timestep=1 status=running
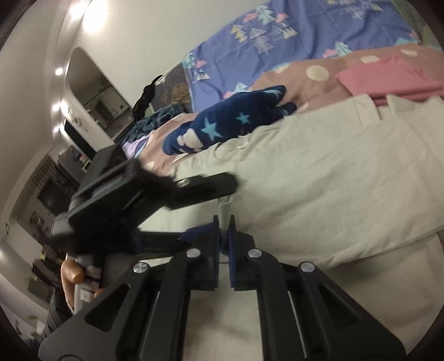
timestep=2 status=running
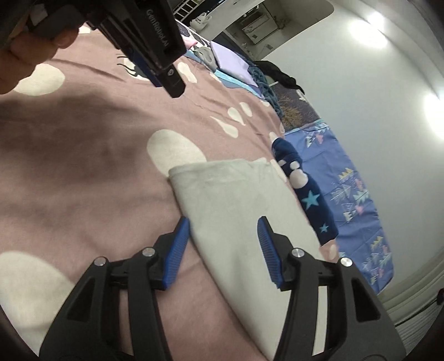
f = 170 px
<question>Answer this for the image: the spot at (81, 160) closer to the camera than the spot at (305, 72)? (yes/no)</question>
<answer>Yes.</answer>
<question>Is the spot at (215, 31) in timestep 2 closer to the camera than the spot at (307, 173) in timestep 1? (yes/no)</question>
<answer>No.</answer>
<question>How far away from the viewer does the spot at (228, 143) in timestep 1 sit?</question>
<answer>Approximately 31.7 centimetres.</answer>
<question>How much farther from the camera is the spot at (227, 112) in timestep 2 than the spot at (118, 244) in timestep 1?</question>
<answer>32.4 centimetres.</answer>
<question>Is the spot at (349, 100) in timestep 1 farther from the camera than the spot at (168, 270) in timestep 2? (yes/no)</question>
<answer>Yes.</answer>
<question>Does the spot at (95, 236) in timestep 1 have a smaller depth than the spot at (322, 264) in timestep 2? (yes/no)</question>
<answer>No.</answer>
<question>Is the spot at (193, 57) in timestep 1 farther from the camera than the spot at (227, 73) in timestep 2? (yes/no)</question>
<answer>Yes.</answer>
